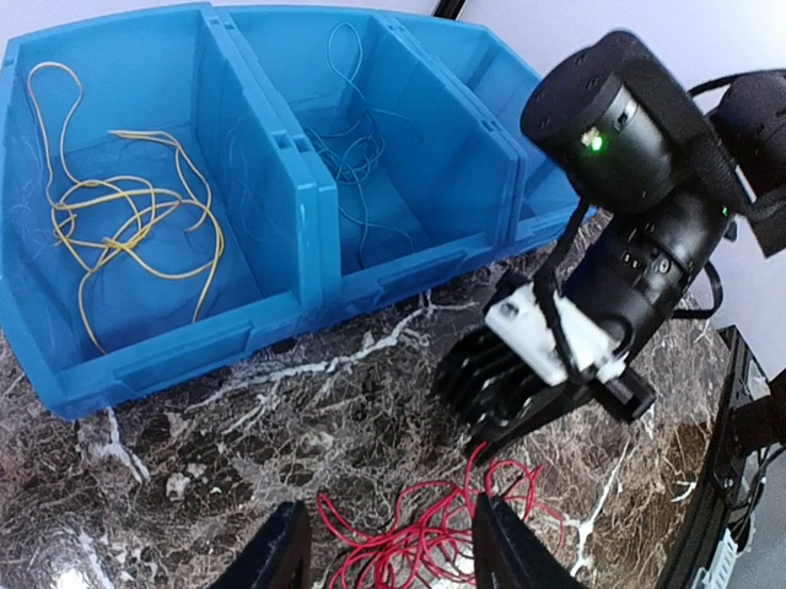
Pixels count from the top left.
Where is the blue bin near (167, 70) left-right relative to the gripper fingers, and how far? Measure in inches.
left: 6.6 inches

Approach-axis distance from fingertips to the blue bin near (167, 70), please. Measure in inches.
9.6 inches

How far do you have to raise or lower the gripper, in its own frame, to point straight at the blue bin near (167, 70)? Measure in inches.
up: 5.4 inches

